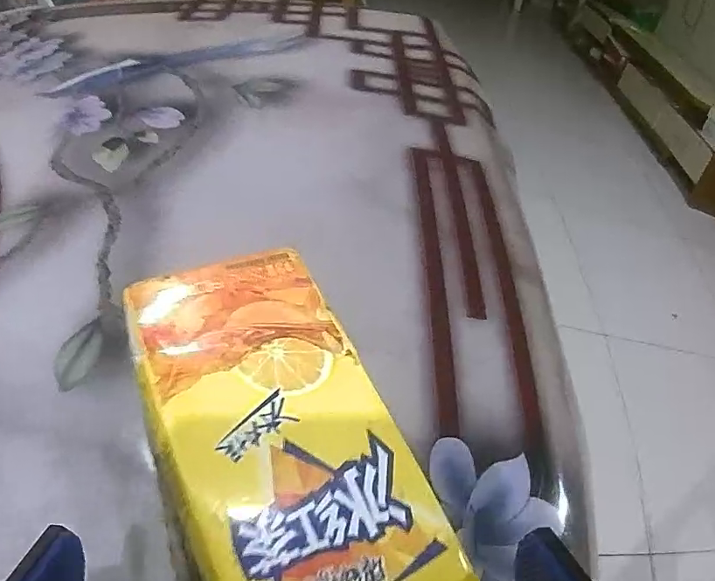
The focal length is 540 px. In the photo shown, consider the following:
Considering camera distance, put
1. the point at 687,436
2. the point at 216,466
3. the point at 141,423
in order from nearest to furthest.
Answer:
1. the point at 216,466
2. the point at 141,423
3. the point at 687,436

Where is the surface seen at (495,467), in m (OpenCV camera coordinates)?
(0.046, 0.057, 0.166)

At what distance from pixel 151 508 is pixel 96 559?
0.90 inches

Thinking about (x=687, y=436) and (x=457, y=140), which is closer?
(x=457, y=140)

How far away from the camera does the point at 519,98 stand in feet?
7.467

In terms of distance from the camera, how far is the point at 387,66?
1.241ft

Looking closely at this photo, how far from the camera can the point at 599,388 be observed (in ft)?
3.870

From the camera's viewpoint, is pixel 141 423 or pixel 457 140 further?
pixel 457 140

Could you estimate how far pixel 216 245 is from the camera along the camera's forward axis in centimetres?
21.7

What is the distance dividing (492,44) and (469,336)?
302.9 centimetres

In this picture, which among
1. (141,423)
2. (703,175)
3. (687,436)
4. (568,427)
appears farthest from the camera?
(703,175)

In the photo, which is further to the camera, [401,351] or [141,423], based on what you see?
[401,351]

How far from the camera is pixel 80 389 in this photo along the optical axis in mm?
161

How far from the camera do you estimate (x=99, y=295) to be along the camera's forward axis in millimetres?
190

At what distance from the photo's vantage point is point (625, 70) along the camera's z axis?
2516 millimetres

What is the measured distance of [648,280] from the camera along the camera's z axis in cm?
152.2

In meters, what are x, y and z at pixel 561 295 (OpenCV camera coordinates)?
(0.548, -0.001, 1.378)

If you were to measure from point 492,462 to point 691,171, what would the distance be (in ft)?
7.811

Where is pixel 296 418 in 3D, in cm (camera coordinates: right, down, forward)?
(-1.5, 3.1, 12.6)

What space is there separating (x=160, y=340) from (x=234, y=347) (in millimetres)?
20

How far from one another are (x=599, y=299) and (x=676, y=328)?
0.287 metres

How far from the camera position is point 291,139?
0.283m

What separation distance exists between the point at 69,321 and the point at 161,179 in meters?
0.092
